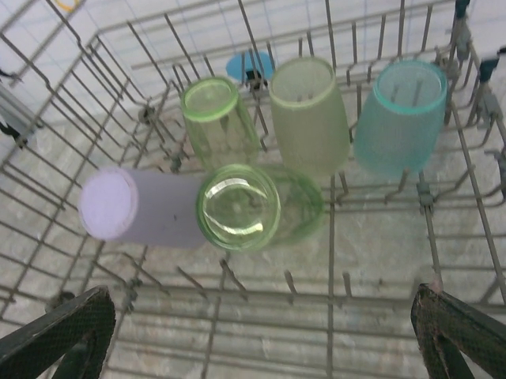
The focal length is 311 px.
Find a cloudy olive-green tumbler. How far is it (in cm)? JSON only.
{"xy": [308, 110], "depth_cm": 25.9}
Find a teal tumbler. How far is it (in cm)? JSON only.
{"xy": [399, 114], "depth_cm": 24.3}
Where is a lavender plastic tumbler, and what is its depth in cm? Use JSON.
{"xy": [142, 207], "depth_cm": 24.7}
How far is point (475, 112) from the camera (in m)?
0.303
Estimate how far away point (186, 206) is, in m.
0.300
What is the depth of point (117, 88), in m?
0.621
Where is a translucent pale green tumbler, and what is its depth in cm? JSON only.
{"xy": [241, 207], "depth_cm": 22.0}
